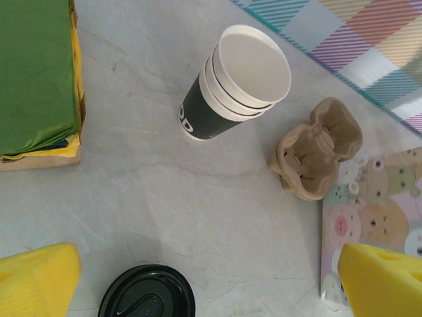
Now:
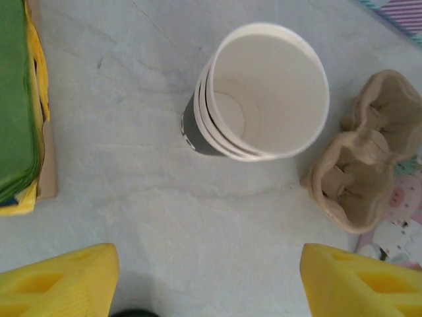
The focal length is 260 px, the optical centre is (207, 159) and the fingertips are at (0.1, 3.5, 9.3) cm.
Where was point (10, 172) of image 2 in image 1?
[61, 122]
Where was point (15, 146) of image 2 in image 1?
[61, 107]
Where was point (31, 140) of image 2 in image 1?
[73, 105]
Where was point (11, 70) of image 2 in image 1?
[60, 55]
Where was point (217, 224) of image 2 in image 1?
[212, 198]
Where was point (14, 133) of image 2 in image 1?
[61, 98]
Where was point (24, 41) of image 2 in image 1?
[70, 37]
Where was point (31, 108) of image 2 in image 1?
[73, 83]
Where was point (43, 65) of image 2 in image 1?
[79, 58]
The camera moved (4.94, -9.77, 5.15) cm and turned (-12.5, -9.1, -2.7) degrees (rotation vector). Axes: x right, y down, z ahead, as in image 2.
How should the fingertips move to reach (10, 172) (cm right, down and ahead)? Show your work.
In image 1: (61, 122)
Lens distortion: small
With the camera's turn undone = (61, 122) rotated by (12.5, 9.1, 2.7) degrees = (108, 60)
Disparity in y = 60 - 172 = -112 px
Pixels from centre = 60 - 159 = -99 px
Depth = (focal length × move down - pixels from centre × move ahead) / disparity = (260 × (-9.77) - (-99) × 5.15) / (-112) = (-2540.2 - (-509.85)) / (-112) = -2030.35 / (-112) = 18.1 cm
Right of the camera ≈ -13.9 cm
Down from the camera ≈ 0.9 cm
From the fingertips = (right, down, depth) - fingertips = (-13.9, 0.9, 18.1) - (0.1, 3.5, 9.3) = (-14.0, -2.6, 8.8) cm
Would the fingertips close on that exact spot? no
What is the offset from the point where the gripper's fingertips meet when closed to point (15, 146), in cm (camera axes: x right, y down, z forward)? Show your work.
In image 1: (61, 107)
Lens distortion: small
With the camera's turn undone = (61, 107) rotated by (12.5, 9.1, 2.7) degrees = (107, 45)
Disparity in y = 45 - 146 = -101 px
Pixels from centre = 45 - 159 = -114 px
Depth = (focal length × move down - pixels from centre × move ahead) / disparity = (260 × (-9.77) - (-114) × 5.15) / (-101) = (-2540.2 - (-587.1)) / (-101) = -1953.1 / (-101) = 19.3 cm
Right of the camera ≈ -14.4 cm
Down from the camera ≈ -0.9 cm
From the fingertips = (right, down, depth) - fingertips = (-14.4, -0.9, 19.3) - (0.1, 3.5, 9.3) = (-14.5, -4.4, 10.0) cm
Would the fingertips close on that exact spot? no
